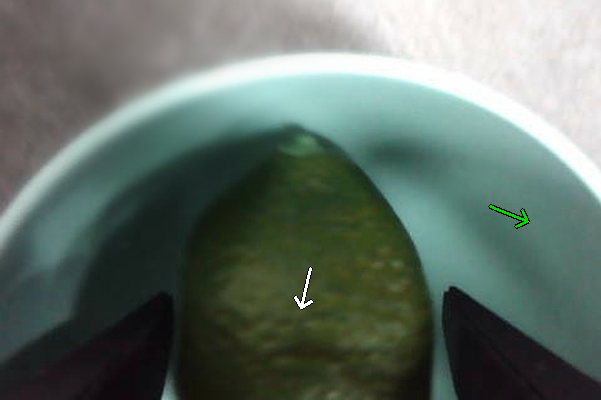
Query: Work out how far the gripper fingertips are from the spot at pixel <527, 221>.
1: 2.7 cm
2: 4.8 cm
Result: 2: 4.8 cm
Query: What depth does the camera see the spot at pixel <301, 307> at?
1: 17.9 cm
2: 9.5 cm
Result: 2: 9.5 cm
